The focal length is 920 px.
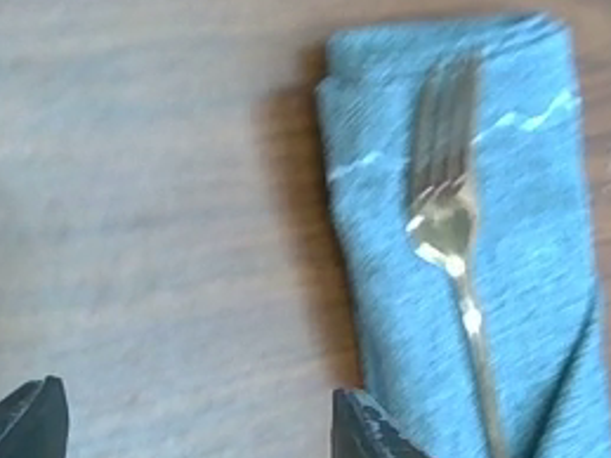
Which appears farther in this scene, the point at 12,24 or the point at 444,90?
the point at 444,90

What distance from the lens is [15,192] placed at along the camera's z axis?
8.88 inches

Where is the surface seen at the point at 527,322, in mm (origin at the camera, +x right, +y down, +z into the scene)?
(68, 29, 288)

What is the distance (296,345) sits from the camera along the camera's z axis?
0.268 metres

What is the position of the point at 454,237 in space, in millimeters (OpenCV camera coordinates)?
(42, 2, 266)

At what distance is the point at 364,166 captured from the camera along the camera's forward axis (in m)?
0.250

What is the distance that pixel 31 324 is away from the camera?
227 mm

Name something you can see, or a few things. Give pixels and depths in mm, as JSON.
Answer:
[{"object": "fork", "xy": [449, 213], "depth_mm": 264}, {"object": "case", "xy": [539, 225], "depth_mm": 289}]

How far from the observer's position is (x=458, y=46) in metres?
0.257

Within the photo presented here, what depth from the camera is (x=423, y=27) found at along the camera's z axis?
278mm

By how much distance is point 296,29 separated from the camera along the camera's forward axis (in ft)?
0.883

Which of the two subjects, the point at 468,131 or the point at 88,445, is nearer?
the point at 88,445

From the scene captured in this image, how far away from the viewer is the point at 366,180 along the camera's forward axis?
0.824 ft

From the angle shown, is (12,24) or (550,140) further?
(550,140)

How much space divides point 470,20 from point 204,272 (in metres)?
0.116

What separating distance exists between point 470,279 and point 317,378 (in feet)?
0.175

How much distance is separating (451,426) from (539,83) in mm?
101

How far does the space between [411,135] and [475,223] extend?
3.9 centimetres
